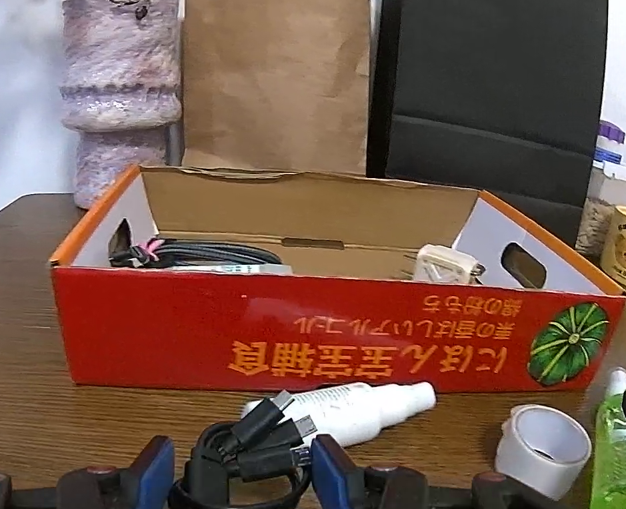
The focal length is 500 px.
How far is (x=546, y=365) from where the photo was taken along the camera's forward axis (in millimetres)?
273

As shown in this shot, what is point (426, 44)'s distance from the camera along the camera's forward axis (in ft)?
1.541

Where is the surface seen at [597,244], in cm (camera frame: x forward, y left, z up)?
(56.5, -36.6, 2.5)

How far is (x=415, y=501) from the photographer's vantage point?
8.4 centimetres

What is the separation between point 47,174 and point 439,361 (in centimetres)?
55.8

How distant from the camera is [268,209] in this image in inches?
17.61

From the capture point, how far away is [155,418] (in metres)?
0.223

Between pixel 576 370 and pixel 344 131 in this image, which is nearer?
pixel 576 370

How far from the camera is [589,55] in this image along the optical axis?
18.58 inches

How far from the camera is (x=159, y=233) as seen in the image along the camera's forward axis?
43.8cm

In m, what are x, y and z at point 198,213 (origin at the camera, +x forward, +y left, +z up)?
(0.439, 0.102, 0.038)

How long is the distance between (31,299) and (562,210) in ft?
1.796

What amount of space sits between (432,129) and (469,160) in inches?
2.08

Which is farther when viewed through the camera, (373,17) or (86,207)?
(373,17)

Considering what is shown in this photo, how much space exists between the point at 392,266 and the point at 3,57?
0.547 m

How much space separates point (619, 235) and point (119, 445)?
55.2cm

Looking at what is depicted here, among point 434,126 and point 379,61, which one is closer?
point 434,126

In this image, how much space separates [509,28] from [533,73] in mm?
54

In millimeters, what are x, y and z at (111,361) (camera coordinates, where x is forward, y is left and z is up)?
(232, 101, -53)

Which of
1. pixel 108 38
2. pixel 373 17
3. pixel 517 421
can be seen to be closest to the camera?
pixel 517 421

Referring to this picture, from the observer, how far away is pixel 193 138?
543 millimetres

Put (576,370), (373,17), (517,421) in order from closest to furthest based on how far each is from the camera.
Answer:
(517,421)
(576,370)
(373,17)

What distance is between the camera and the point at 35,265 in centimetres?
36.9
